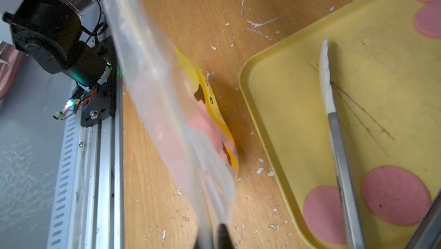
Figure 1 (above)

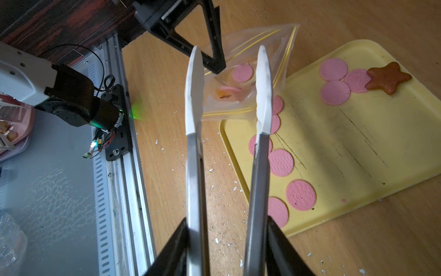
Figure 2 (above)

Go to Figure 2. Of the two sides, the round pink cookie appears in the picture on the right.
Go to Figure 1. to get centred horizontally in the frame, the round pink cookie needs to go left.
